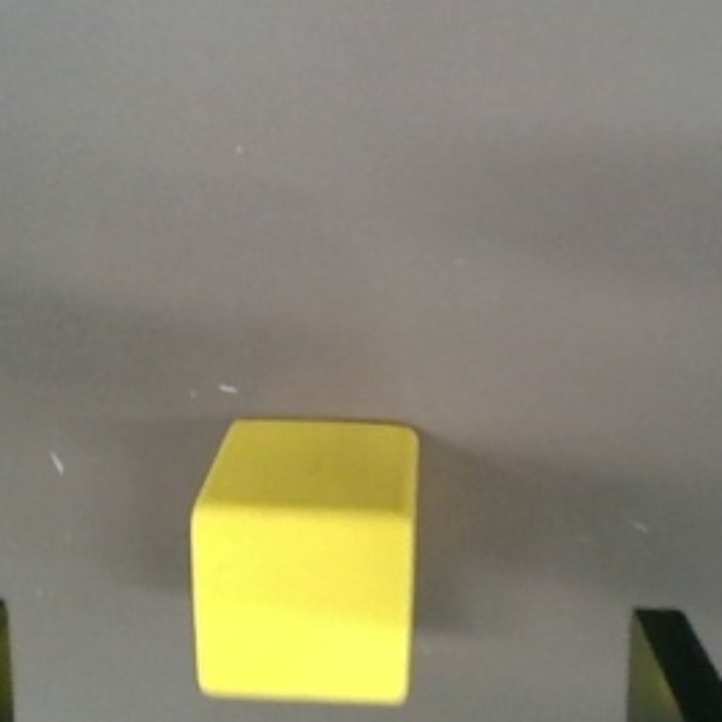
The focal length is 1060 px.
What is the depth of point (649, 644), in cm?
13.4
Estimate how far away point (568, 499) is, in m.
0.28
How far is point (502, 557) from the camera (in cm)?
28.5
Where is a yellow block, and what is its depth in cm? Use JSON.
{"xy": [303, 516], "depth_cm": 23.2}
